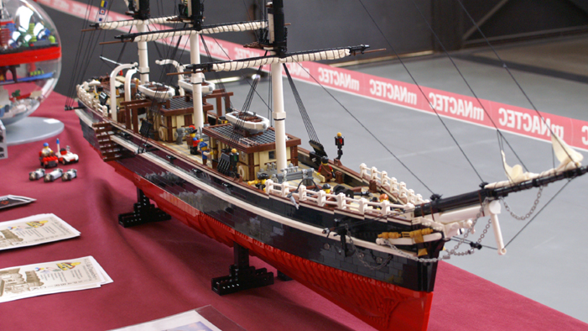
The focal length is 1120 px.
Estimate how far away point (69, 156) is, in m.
2.714
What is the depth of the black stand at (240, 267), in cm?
179.9
